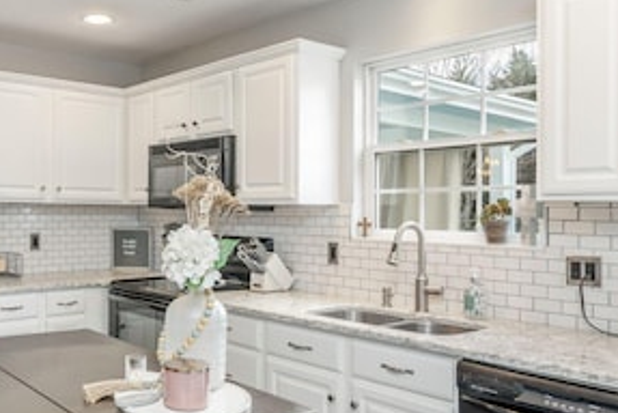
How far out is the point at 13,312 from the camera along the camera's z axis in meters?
3.42

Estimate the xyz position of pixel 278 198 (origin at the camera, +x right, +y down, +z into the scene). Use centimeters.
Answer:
(-18, -4, 343)

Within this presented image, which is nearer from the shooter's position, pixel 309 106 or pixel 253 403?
pixel 253 403

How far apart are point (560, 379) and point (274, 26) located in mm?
2598

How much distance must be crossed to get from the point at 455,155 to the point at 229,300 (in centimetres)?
129

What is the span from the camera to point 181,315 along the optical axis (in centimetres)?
151

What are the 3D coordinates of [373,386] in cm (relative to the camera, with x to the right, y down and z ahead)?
(23, 69, 259)

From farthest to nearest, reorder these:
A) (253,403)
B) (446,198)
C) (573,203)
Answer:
(446,198) > (573,203) > (253,403)

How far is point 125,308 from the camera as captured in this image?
3.71 meters

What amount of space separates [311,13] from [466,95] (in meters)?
1.03

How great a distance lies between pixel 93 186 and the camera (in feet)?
13.8

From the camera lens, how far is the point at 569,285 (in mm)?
2775

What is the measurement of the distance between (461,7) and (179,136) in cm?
173

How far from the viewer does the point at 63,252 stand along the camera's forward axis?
4.37 metres

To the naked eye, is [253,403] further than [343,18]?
No

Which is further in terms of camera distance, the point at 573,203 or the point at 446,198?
the point at 446,198

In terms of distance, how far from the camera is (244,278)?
387 cm

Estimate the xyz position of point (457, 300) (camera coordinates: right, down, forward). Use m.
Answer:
(0.63, 0.42, 3.08)

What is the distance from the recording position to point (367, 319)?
3.16 meters

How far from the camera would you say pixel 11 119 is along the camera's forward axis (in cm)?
372

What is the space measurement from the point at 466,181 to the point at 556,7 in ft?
3.06

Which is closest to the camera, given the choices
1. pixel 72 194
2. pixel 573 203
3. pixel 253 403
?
pixel 253 403

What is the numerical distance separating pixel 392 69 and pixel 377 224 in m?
0.80
